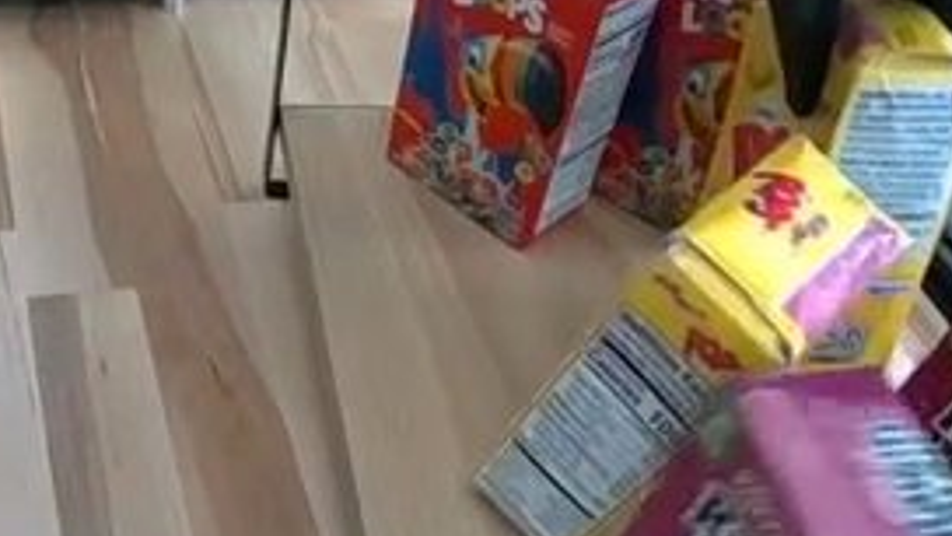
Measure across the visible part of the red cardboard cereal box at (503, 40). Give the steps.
Actual size ≈ 8.1 cm
Endpoints: (413, 8), (624, 84)
Size in pixels = √((624 - 413)² + (84 - 8)²) = 224 px
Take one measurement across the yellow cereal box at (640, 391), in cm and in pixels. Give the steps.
Actual size ≈ 13.5 cm
Endpoints: (511, 521), (850, 182)
Size in pixels = √((850 - 511)² + (521 - 182)²) = 479 px
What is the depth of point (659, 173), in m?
0.445
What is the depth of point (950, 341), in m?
0.287
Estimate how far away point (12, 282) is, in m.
0.461
